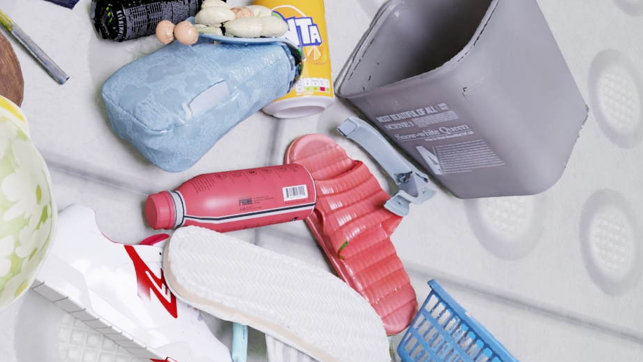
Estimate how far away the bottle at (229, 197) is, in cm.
65.4
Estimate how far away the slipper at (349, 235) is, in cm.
71.8
